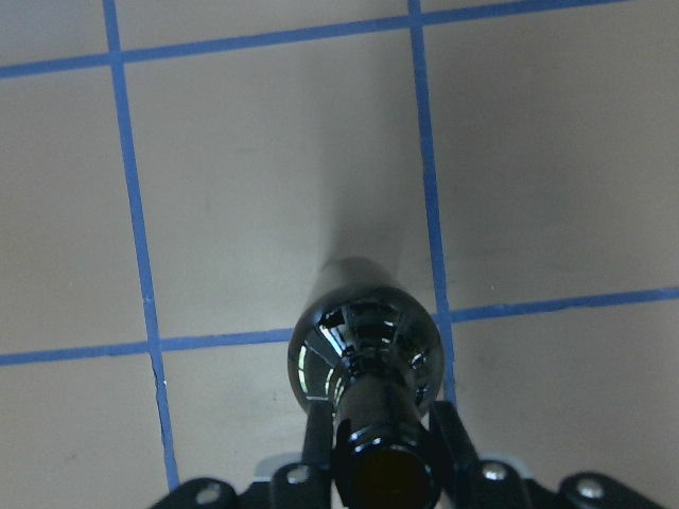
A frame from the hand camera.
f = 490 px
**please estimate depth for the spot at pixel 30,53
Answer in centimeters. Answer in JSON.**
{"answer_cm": 39.4}

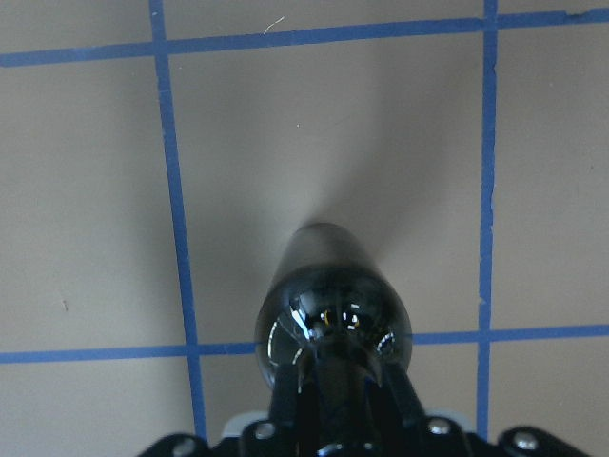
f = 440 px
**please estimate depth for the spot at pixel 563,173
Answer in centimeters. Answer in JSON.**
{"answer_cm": 33.4}

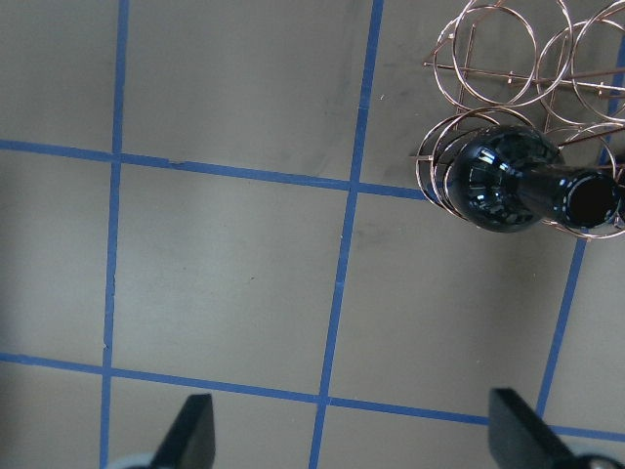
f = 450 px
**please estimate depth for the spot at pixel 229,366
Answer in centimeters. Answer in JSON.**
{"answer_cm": 50.1}

